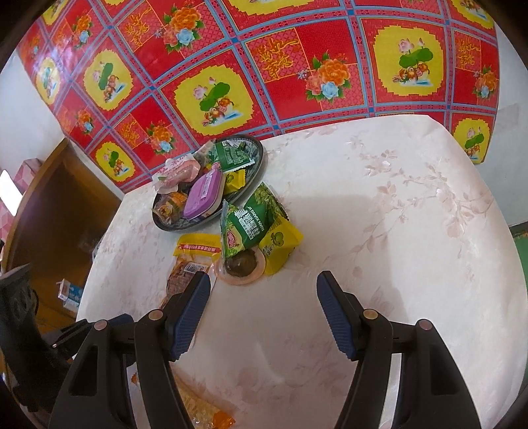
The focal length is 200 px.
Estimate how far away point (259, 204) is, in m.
0.163
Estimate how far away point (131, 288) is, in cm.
21.3
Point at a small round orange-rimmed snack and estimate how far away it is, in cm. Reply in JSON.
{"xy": [243, 268], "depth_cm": 16.3}
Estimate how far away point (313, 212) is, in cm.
17.7
